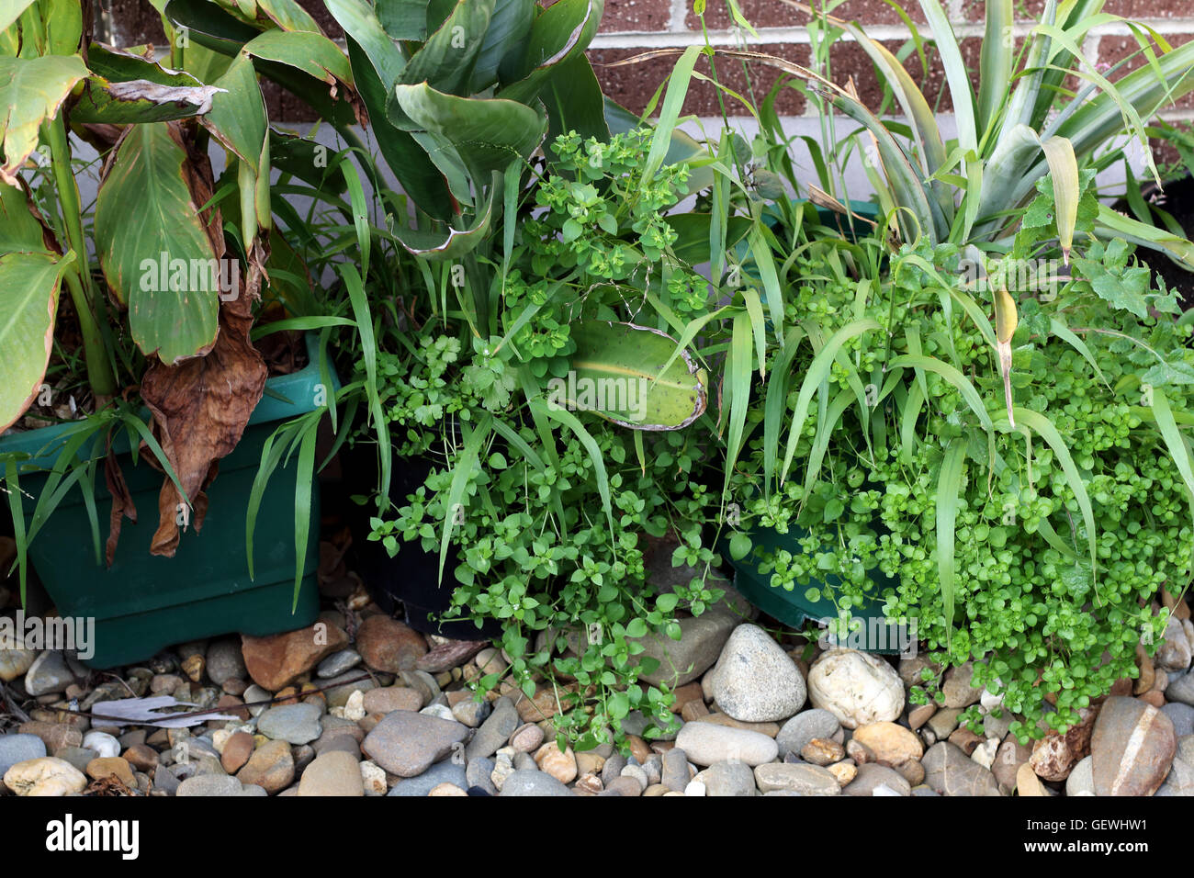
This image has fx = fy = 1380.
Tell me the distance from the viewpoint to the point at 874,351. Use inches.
40 inches
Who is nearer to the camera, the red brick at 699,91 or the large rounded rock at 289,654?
the large rounded rock
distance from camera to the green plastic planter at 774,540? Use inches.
44 inches
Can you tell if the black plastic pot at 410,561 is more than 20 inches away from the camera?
yes
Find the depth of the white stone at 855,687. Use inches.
43 inches
